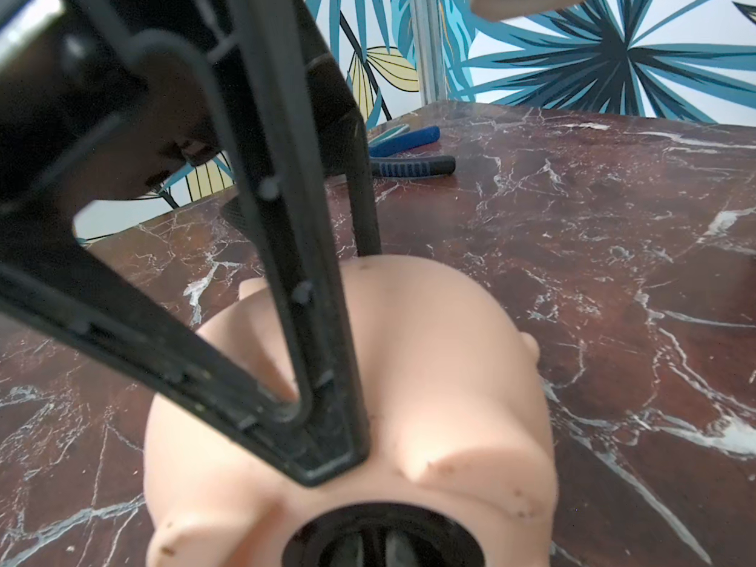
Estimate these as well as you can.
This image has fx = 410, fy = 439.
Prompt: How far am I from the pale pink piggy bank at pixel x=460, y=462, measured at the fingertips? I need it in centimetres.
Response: 3.6 centimetres

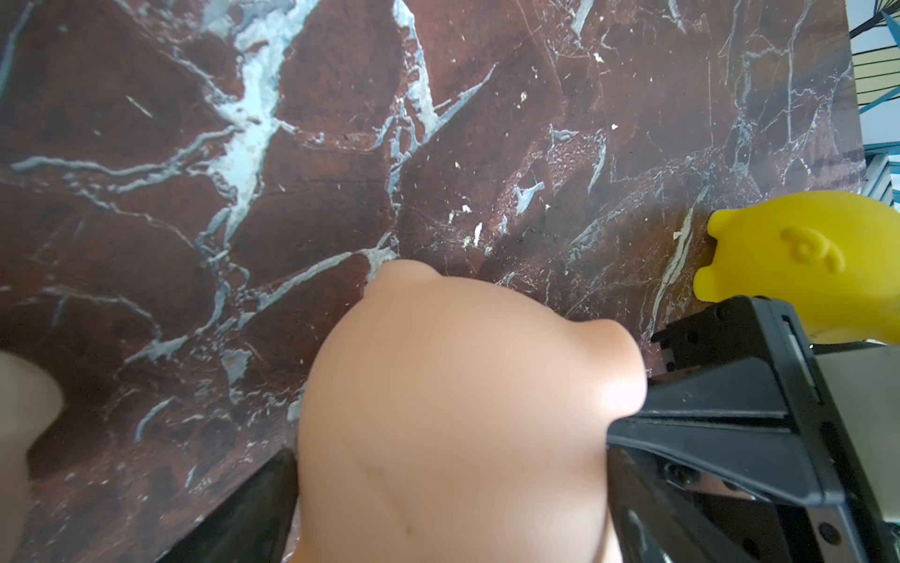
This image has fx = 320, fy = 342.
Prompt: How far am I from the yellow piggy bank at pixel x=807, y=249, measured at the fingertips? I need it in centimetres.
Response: 24.9 centimetres

